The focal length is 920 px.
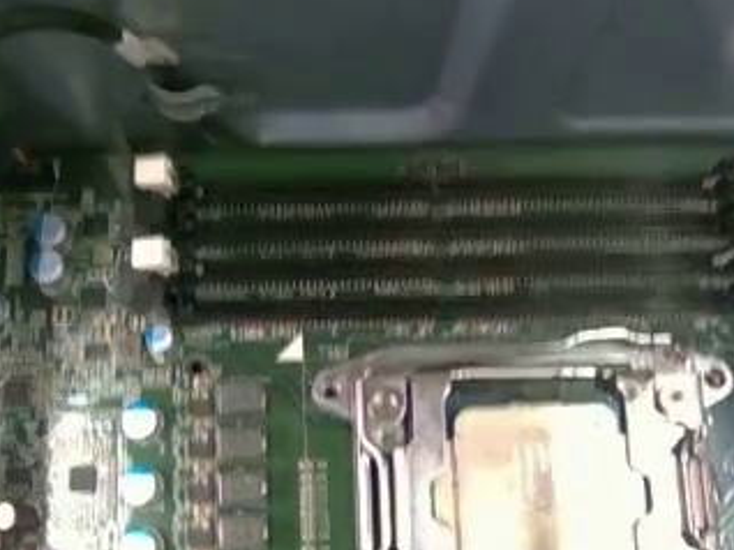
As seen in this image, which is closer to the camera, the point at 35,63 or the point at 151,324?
the point at 35,63

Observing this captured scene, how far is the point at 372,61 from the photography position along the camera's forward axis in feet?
0.691

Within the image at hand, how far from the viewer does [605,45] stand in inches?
8.05

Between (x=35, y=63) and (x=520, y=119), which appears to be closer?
(x=35, y=63)

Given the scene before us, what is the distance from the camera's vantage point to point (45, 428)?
21.4cm

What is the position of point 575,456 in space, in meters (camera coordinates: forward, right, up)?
(0.212, 0.049, -0.042)

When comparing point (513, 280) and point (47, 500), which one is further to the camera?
point (513, 280)

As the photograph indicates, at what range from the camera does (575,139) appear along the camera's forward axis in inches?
9.59

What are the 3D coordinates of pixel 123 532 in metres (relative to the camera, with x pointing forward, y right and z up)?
(0.207, -0.057, -0.060)

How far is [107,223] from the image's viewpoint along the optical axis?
23.0 centimetres

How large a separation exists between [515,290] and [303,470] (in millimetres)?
69

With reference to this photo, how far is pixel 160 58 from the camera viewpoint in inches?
7.96

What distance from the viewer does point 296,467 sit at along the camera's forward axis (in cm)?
21.5

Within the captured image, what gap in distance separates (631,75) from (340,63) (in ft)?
0.221

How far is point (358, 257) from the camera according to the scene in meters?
0.231

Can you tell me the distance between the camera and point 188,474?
0.213 meters

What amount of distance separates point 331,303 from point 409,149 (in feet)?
0.152

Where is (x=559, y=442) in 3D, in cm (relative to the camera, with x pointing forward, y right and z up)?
(21.3, 4.5, -3.9)

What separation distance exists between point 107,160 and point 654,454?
0.154 m

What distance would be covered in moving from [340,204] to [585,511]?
96mm

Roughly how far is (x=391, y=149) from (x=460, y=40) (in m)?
0.044
